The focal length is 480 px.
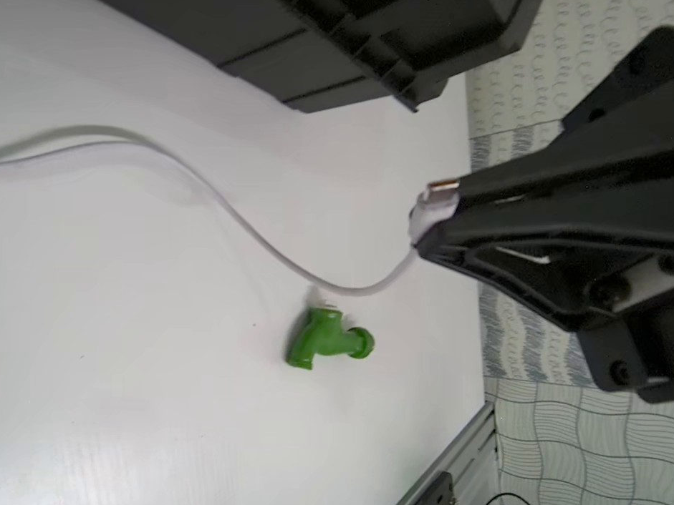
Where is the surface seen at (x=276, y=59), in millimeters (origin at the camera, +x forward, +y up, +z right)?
(307, 112, -40)

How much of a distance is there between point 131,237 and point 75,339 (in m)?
0.062

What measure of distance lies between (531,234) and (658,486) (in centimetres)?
72.1

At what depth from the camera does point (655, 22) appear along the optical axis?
2.190 feet

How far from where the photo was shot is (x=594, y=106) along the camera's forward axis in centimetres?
20.7

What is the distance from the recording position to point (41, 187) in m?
0.216

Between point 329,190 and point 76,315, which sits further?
point 329,190

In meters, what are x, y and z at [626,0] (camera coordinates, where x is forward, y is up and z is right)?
(0.681, 0.285, 0.342)

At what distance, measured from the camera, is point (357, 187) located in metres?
0.470

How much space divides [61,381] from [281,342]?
173 mm

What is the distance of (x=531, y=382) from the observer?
2.535 ft

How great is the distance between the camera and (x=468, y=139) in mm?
746

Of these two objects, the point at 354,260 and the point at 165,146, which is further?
the point at 354,260

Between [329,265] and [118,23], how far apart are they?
0.239 meters

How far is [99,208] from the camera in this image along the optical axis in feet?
0.793

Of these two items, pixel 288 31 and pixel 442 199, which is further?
pixel 288 31

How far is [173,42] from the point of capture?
0.954 ft

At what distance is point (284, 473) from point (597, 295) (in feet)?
0.855

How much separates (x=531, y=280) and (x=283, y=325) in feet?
0.717

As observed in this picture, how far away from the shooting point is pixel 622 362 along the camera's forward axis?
7.52 inches

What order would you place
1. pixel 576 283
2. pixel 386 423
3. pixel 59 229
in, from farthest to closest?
pixel 386 423
pixel 59 229
pixel 576 283

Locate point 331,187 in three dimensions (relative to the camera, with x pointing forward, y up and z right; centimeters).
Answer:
(43.1, 5.2, -0.9)

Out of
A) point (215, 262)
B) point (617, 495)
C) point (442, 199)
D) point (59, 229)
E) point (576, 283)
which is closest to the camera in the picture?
point (442, 199)
